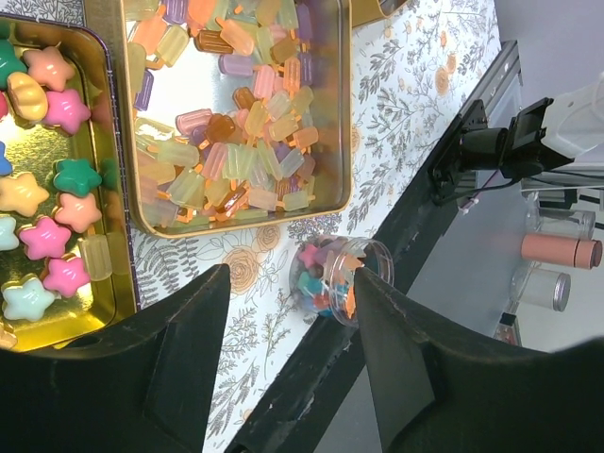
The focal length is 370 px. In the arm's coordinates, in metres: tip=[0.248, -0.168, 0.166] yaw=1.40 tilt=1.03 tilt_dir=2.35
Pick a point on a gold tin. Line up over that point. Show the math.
Gold tin: at (104, 302)
Spot straight below the gripper: (144, 239)
Gap right in the image ≈ -0.029 m
Gap up in the image ≈ -0.037 m
Image right, in the arm's axes = (cos(yaw), sin(yaw)) = (cos(1.40), sin(1.40)) = (0.170, 0.985)
Image up, in the arm's axes = (-sin(yaw), cos(yaw)) = (-0.985, 0.170)
Move = gap right × image right + gap up × image up = -0.029 × (0.170, 0.985) + (-0.037) × (-0.985, 0.170) = (0.032, -0.035) m
New position = tip + move = (0.248, -0.168) + (0.032, -0.035) = (0.280, -0.203) m
Distance to move = √(0.032² + (-0.035)²) = 0.047 m
Already lined up (within 0.02 m)? 0.047 ≥ 0.02, so no
